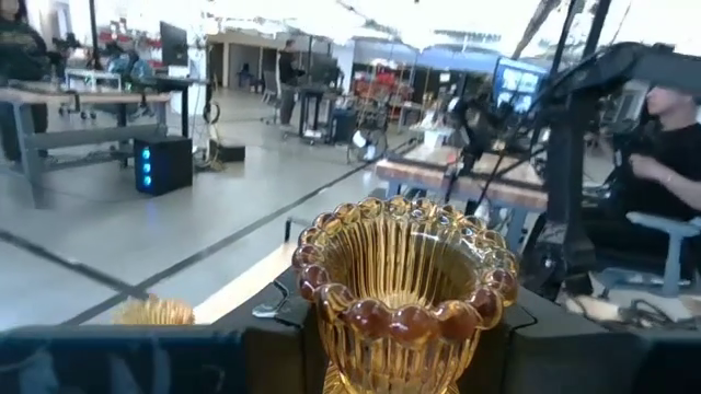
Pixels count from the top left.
**Question:** Does point (169, 50) appear deeper in the image than point (528, 187)?
**Answer:** yes

**Question:** Range to point (148, 80)?
**Answer:** around 3.38 m

**Question:** What depth would a depth sensor at the camera report for point (232, 287)?
**Answer:** around 0.37 m

**Question:** how far is it point (154, 315) to point (169, 50)
**Answer:** around 4.09 m

**Question:** Is the camera closer to point (65, 224) than to point (154, 315)?
**Answer:** no

